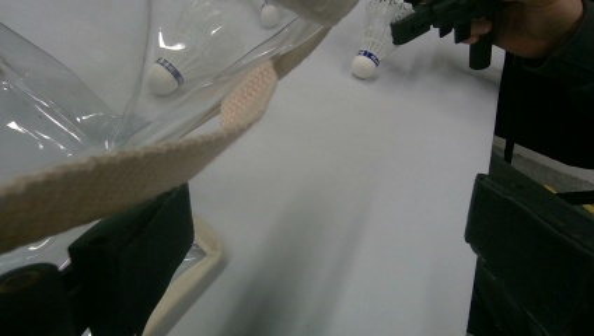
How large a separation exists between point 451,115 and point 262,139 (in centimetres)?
20.2

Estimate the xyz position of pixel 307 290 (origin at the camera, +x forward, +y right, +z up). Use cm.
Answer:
(15.8, 0.6, -6.4)

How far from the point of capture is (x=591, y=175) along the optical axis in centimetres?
150.7

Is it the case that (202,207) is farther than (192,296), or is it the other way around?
(202,207)

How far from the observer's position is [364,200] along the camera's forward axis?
208 mm

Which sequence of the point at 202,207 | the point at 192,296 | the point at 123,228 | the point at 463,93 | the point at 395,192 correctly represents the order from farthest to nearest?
the point at 463,93, the point at 395,192, the point at 202,207, the point at 192,296, the point at 123,228

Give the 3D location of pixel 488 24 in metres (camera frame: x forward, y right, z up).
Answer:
(0.325, 0.208, 0.155)

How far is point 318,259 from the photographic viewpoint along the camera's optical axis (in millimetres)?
171

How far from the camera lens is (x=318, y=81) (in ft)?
1.01

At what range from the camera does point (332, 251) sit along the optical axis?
0.18m

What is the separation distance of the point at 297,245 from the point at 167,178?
0.12m

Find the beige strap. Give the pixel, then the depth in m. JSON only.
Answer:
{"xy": [142, 171], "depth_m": 0.054}

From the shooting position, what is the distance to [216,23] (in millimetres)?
358

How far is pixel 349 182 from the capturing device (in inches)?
8.54

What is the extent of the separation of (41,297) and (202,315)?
0.336 feet

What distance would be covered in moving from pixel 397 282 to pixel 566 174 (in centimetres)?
183.1

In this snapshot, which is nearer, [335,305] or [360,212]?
[335,305]

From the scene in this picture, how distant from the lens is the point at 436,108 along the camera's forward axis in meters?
0.31
